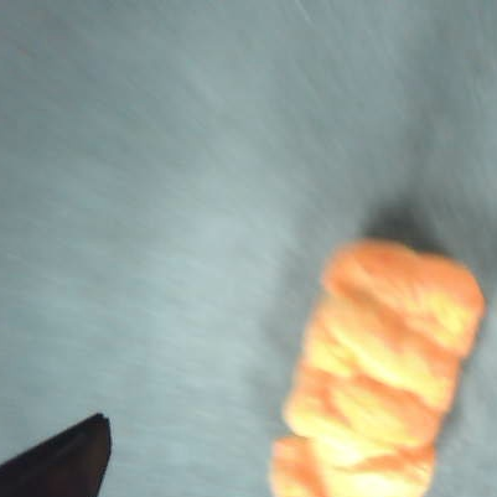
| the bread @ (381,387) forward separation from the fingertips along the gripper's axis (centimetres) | 6.1 |
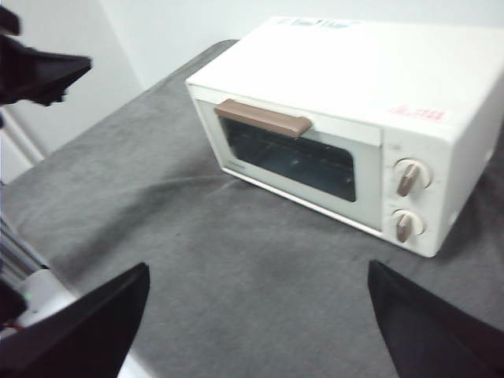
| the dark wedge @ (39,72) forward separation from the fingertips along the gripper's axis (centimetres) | 31.5 |
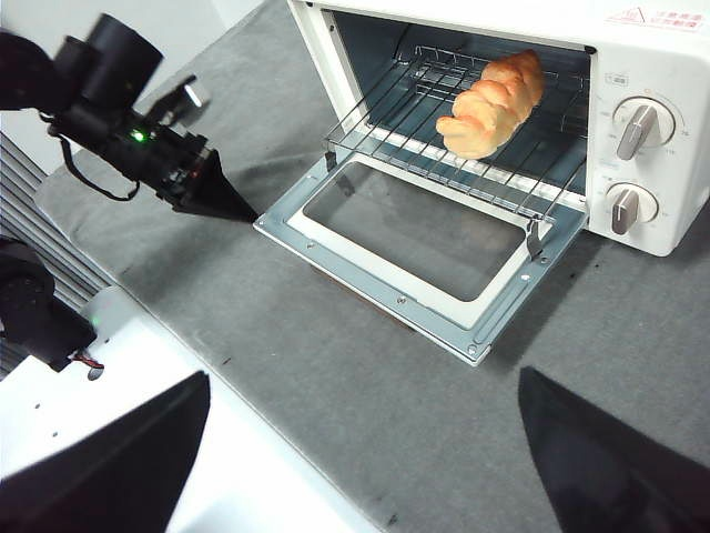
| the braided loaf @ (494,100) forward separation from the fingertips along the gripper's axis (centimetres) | 32.7 |
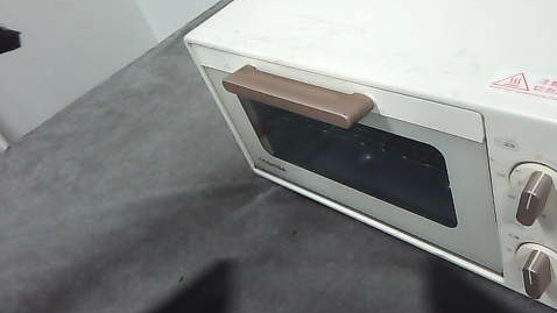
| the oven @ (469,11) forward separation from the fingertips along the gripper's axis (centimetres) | 27.6 |
